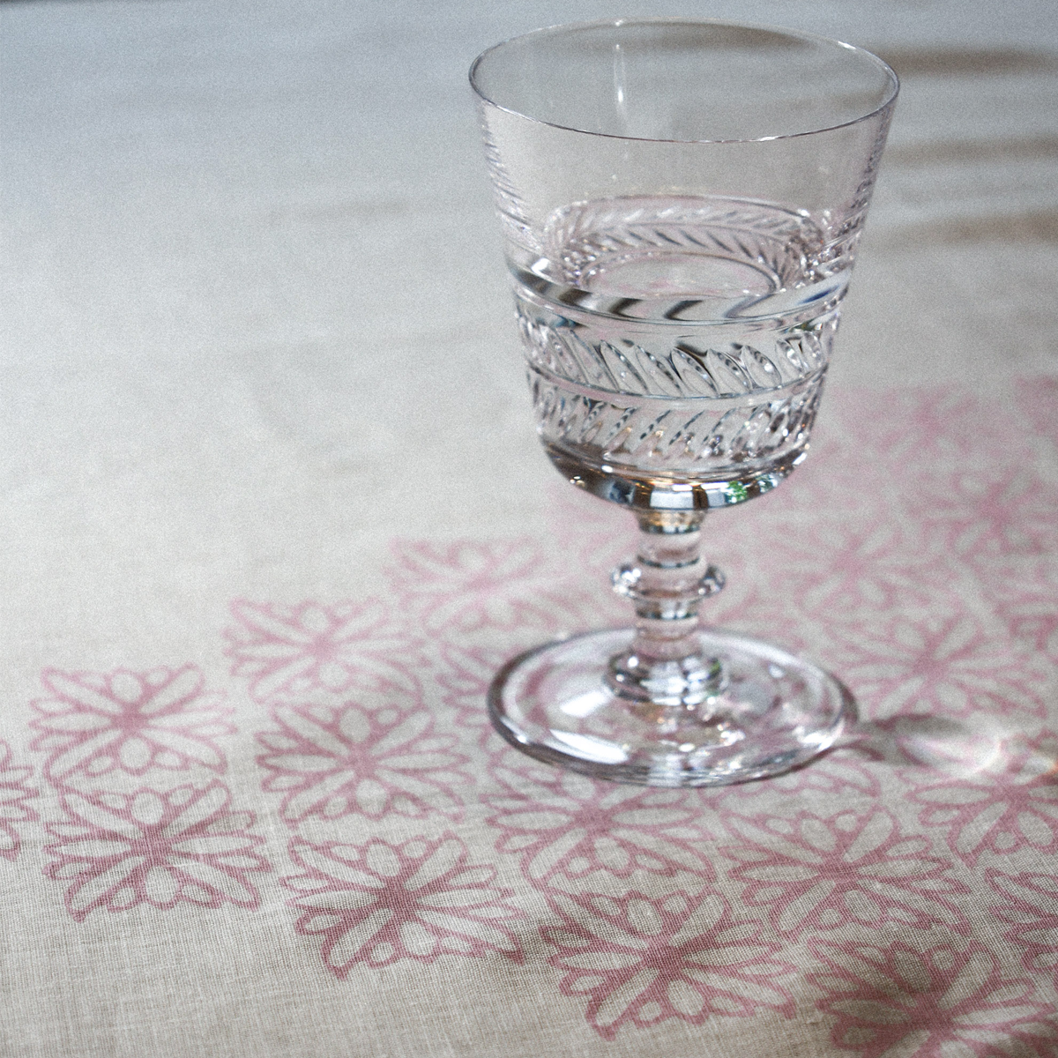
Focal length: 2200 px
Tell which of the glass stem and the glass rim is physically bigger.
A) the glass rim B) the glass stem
A)

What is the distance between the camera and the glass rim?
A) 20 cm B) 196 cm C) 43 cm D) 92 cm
C)

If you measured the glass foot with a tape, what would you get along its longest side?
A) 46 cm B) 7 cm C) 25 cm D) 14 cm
B)

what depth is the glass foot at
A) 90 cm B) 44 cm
B)

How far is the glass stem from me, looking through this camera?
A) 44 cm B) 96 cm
A)

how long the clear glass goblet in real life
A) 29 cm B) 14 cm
B)

